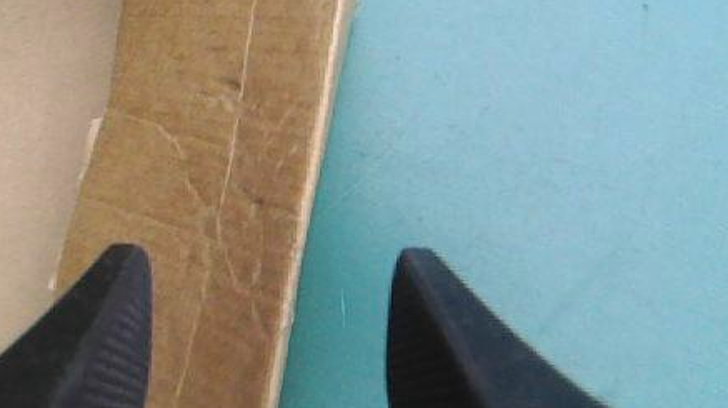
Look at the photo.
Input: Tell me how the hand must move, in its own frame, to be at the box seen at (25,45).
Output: left 9.2cm / down 2.4cm / forward 20.0cm
